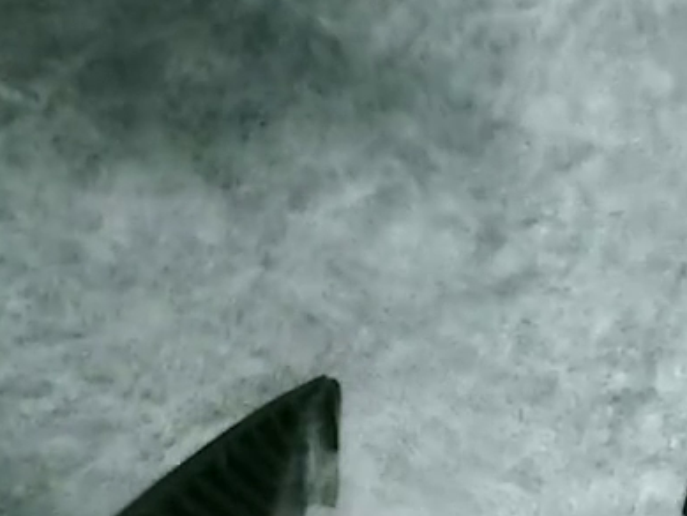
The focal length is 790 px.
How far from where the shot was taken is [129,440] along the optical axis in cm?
18.5

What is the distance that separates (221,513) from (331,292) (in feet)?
0.274

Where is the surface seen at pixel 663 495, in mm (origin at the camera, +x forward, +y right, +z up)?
(182, 75, -55)

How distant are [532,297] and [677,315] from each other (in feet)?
0.108

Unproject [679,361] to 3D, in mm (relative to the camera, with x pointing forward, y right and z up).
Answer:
(177, 76, -23)

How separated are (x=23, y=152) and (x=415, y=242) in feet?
0.280

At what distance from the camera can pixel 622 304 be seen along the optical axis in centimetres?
17.5

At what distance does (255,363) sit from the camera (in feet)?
0.592

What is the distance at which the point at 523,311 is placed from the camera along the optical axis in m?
0.176

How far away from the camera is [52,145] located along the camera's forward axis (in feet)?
0.569

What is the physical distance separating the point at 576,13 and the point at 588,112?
0.068ft

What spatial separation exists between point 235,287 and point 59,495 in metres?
0.064

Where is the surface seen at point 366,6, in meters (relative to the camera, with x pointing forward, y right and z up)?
(0.166, 0.005, 0.052)

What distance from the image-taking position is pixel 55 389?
0.601ft

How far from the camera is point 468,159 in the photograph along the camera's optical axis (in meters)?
0.170

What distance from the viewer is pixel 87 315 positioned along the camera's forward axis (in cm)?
18.0

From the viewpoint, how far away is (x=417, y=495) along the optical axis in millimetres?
185

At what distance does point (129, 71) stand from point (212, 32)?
19 millimetres
